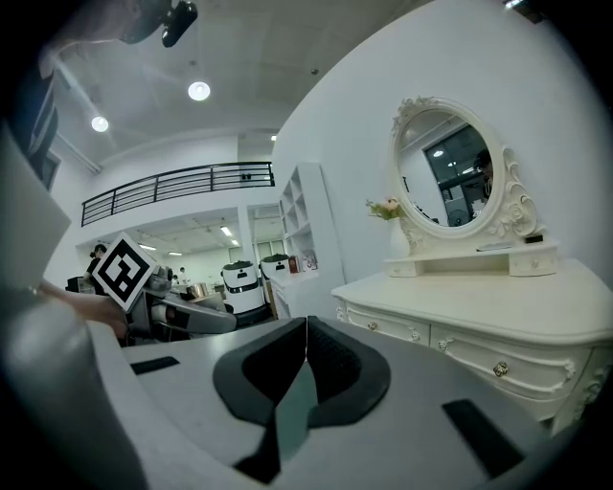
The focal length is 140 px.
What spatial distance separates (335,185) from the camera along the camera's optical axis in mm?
1237

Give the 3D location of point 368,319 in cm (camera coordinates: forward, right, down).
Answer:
(48.1, 22.6, 27.7)

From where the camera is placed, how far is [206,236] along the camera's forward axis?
4.094 meters

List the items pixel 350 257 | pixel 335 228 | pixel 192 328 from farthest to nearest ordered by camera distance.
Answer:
pixel 335 228, pixel 350 257, pixel 192 328

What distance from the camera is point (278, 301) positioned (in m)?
1.667

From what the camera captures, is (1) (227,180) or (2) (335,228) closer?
(2) (335,228)

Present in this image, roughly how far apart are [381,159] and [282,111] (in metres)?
4.054

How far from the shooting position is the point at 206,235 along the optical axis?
13.396 ft

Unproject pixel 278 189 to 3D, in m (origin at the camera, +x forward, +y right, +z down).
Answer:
(2.995, -0.633, -1.191)

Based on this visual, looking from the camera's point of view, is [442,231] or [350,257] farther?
[350,257]

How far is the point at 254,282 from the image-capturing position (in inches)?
91.76

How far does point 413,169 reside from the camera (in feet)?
1.936

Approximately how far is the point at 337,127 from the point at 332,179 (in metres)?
0.464

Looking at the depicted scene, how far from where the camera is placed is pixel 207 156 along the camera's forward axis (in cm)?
322.4

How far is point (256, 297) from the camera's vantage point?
2305 millimetres

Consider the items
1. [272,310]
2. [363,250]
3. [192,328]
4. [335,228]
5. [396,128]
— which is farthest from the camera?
[272,310]

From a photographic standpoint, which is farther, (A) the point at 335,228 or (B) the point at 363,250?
(A) the point at 335,228

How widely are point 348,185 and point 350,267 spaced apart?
2.291 ft

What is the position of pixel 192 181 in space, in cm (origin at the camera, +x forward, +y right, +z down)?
(286.5, -285.9, -157.7)

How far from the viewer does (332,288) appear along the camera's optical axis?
129.3cm

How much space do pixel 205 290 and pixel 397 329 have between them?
1.649 ft

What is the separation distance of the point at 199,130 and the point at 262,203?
3.010m

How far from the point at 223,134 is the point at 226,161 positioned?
3.308ft
